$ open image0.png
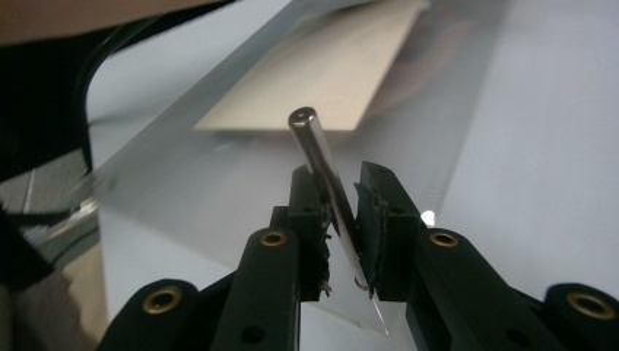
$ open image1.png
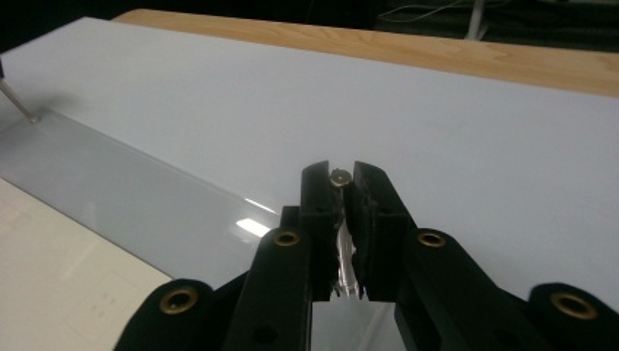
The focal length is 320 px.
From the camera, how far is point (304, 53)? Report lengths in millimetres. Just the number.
286
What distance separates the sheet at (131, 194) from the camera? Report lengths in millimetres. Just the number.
198
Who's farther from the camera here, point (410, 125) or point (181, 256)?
point (410, 125)
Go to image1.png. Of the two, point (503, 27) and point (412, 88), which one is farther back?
point (503, 27)
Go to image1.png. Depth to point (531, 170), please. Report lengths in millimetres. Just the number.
163
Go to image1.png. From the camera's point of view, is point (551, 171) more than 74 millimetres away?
Yes
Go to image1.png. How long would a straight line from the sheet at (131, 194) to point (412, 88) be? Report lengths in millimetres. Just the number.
200
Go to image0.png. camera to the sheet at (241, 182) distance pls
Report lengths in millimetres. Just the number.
221
